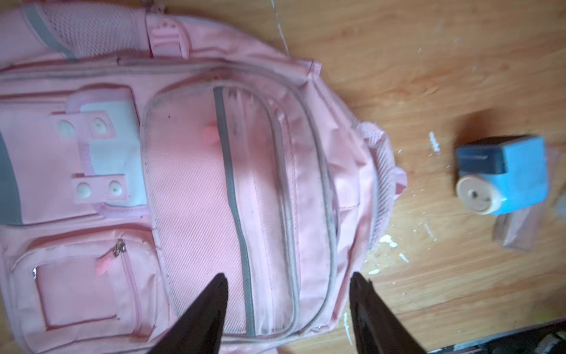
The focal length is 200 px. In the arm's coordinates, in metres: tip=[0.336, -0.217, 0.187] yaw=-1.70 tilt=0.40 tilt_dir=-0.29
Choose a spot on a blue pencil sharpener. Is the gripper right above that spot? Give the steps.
Blue pencil sharpener: at (502, 185)
Spot straight below the gripper: (279, 230)
Gap right in the image: about 0.259 m
Gap up in the image: about 0.025 m
Image right, in the arm's axes = (cos(yaw), sin(yaw)) = (cos(-1.70), sin(-1.70)) = (-0.129, -0.992)
Image up, in the arm's axes = (-sin(yaw), cos(yaw)) = (0.992, -0.129)
Move = gap right * image right + gap up * image up = 0.259 * (-0.129, -0.992) + 0.025 * (0.992, -0.129) = (-0.009, -0.260) m
Goal = tip + move = (0.336, -0.217) + (-0.009, -0.260) = (0.327, -0.477) m
Length of the move = sqrt((-0.009)^2 + (-0.260)^2) = 0.260 m
Lined up (within 0.02 m)? 0.260 >= 0.02, so no
